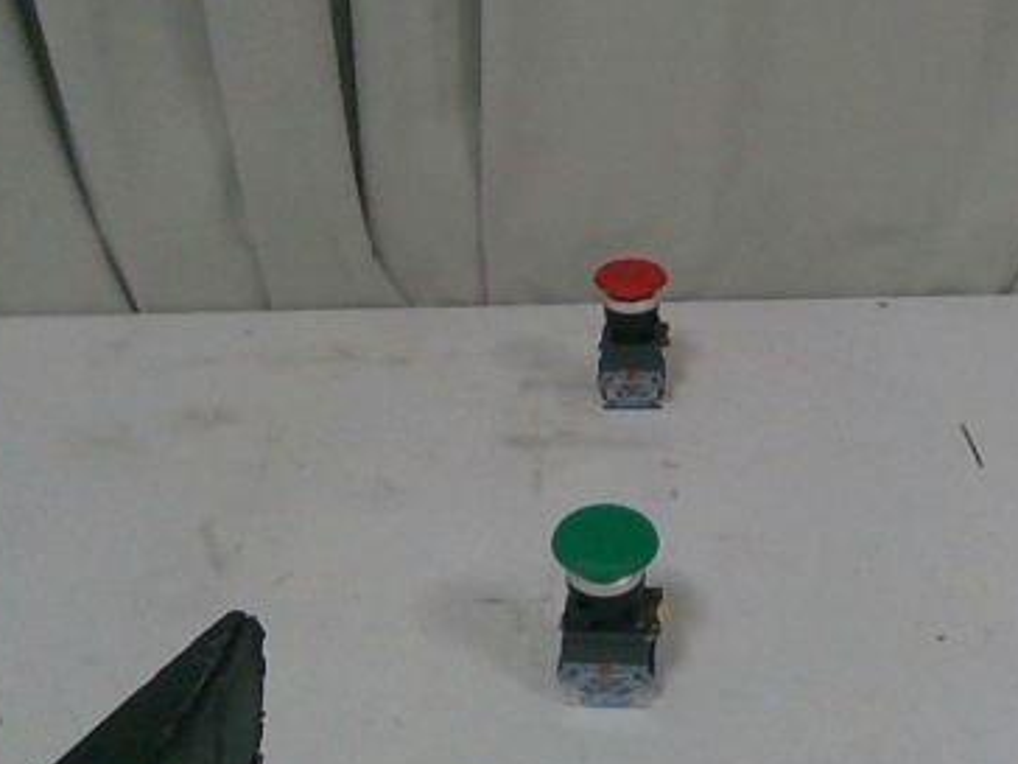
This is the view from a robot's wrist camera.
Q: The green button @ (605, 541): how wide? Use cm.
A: The green button @ (605, 541) is roughly 3.6 centimetres across.
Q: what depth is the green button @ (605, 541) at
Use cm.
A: The green button @ (605, 541) is at a depth of 39.4 centimetres.
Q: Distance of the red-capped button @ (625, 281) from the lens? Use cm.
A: The camera sees the red-capped button @ (625, 281) at a depth of 57.5 centimetres.
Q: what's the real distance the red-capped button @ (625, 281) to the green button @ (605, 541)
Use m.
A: distance from the red-capped button @ (625, 281) to the green button @ (605, 541) is roughly 0.210 metres
